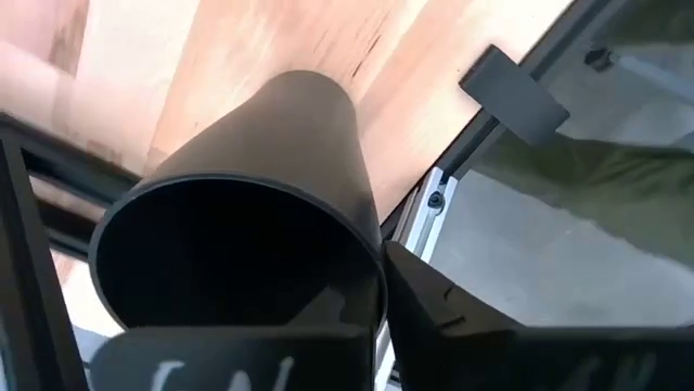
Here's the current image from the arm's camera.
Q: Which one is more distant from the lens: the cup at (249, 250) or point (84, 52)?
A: point (84, 52)
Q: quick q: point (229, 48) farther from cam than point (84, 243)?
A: no
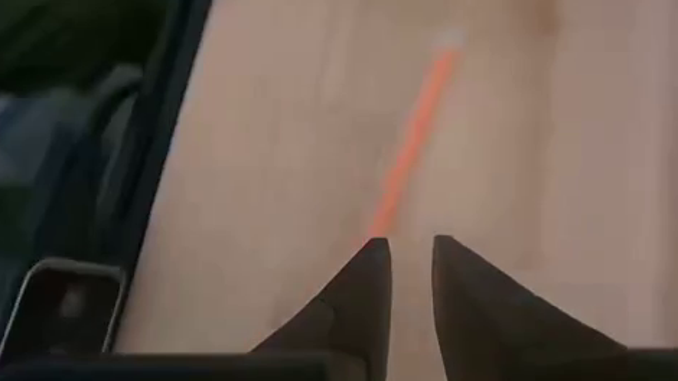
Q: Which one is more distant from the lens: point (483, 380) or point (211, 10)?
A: point (211, 10)
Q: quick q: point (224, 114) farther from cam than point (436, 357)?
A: yes
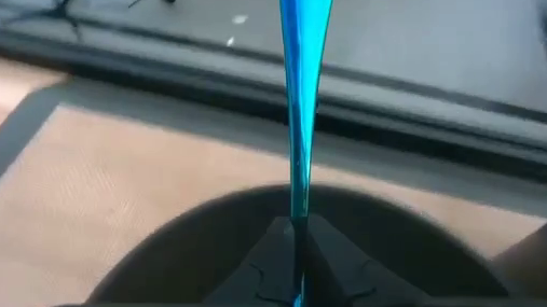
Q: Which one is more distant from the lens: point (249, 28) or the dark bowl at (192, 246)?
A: point (249, 28)
